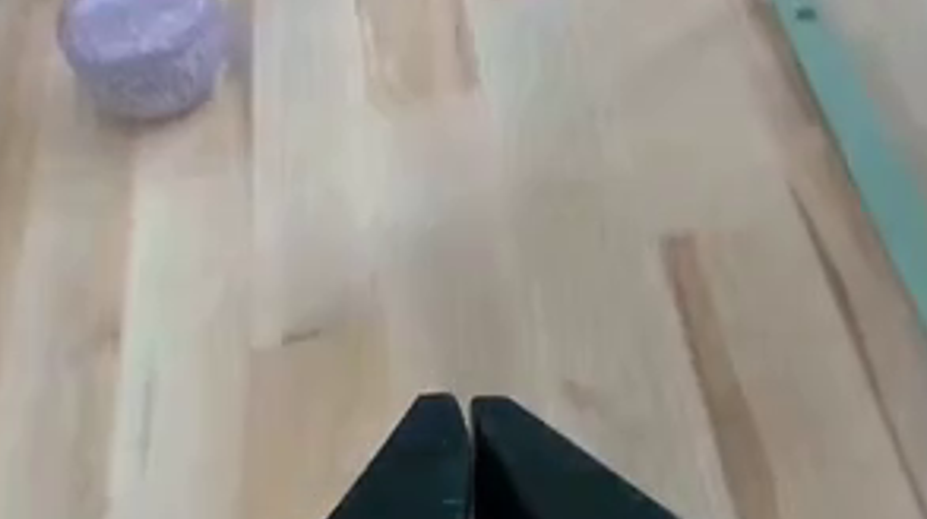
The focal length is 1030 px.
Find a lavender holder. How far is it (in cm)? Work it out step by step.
Position in the image: (150, 33)
Opposite edges: (77, 72), (218, 2)
Apparent size = √((218 - 77)² + (72 - 2)²) = 157 px
Real size ≈ 5.8 cm
Depth = focal length × real size / apparent size = 1030 × 5.8 / 157 = 38.1 cm
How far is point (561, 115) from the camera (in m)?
0.359
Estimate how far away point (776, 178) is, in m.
0.324
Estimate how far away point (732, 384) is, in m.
0.288
